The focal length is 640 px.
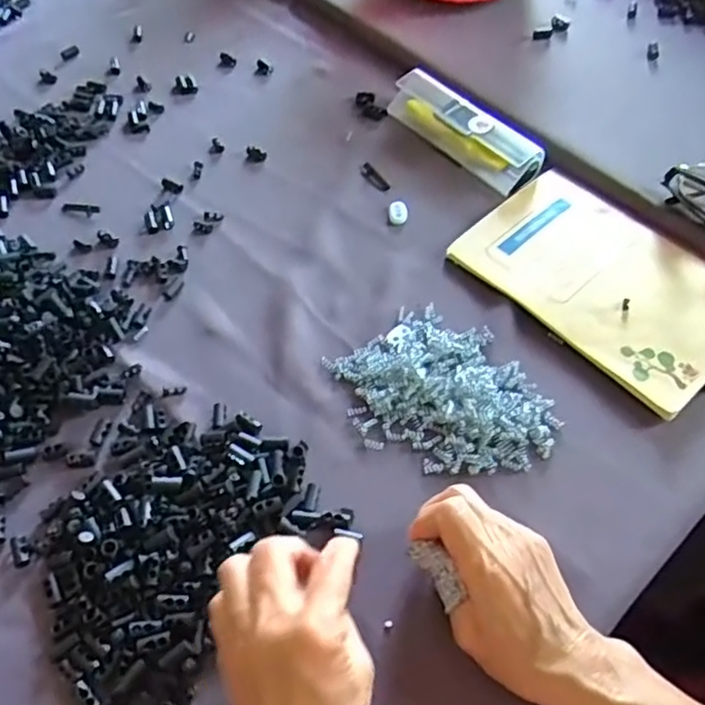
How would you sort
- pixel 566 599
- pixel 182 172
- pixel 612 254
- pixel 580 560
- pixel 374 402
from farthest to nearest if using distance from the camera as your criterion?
pixel 182 172
pixel 612 254
pixel 374 402
pixel 580 560
pixel 566 599

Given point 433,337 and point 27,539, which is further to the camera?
point 433,337

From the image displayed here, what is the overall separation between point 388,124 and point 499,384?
30.2 cm

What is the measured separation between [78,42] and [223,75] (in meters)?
0.177

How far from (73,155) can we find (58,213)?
0.074 m

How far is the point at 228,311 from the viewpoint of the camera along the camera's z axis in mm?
497

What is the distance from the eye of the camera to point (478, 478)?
1.372 feet

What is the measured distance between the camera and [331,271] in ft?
1.703

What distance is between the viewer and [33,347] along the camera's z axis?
456 mm

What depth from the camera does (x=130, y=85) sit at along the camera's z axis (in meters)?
0.658

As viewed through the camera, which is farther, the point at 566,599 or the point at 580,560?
the point at 580,560

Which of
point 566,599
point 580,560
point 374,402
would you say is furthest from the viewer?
point 374,402

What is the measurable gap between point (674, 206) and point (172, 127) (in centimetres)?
45.9

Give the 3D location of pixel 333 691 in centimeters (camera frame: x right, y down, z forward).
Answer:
(-0.9, 15.2, 28.8)

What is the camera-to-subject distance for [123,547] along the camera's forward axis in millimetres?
380

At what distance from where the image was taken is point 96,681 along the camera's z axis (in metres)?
0.351

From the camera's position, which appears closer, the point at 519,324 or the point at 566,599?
the point at 566,599

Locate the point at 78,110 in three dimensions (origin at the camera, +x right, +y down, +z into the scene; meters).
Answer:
(-0.268, -0.238, 0.631)

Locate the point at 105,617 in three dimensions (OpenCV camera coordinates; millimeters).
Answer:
(-140, 150, 366)

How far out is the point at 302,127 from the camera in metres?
0.619

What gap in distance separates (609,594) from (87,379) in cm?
36.7

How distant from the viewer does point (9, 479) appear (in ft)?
1.371

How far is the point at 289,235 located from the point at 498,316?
187 millimetres
